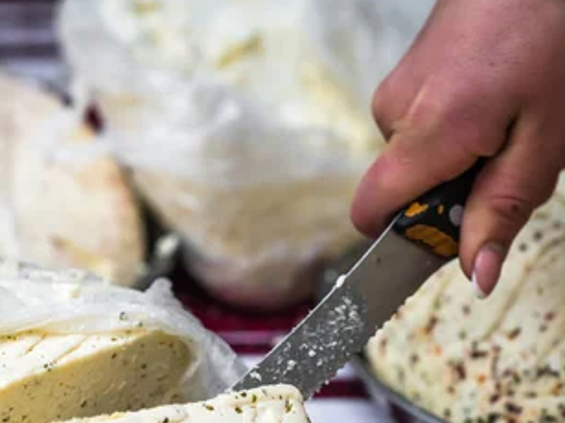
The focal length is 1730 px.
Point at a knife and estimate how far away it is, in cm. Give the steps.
Location: (368, 291)
Opposite edges: (234, 390), (481, 162)
Apparent size = sqrt((481 - 234)^2 + (390 - 162)^2) = 336 px
Actual size ≈ 15.3 cm
Distance = focal length * actual size / apparent size = 1730 * 15.3 / 336 = 78.8 cm
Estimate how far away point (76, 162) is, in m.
1.081
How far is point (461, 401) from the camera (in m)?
0.883
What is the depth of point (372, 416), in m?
0.948
